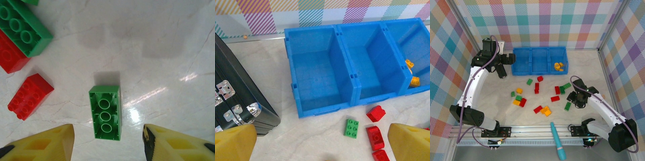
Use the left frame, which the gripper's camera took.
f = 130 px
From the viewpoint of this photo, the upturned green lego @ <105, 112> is 0.160 m away.
